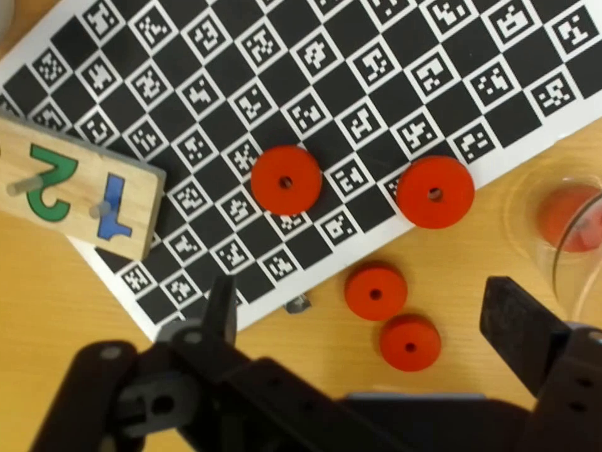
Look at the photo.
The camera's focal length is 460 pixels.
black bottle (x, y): not visible
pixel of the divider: not in frame
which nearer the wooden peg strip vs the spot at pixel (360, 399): the spot at pixel (360, 399)
